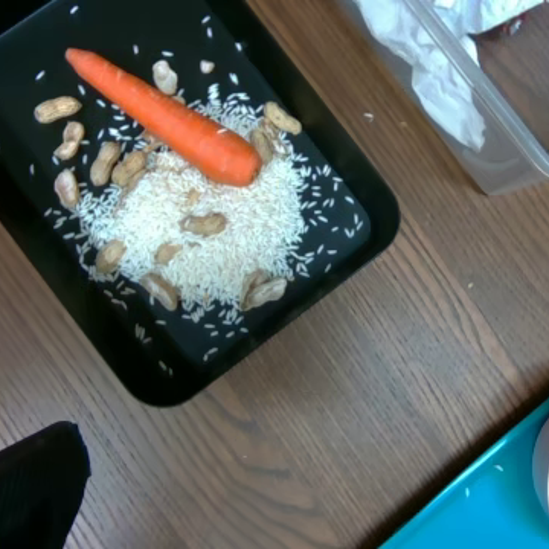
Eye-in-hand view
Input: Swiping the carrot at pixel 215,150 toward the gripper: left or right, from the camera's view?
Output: Right
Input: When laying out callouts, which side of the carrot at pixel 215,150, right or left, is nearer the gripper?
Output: Right
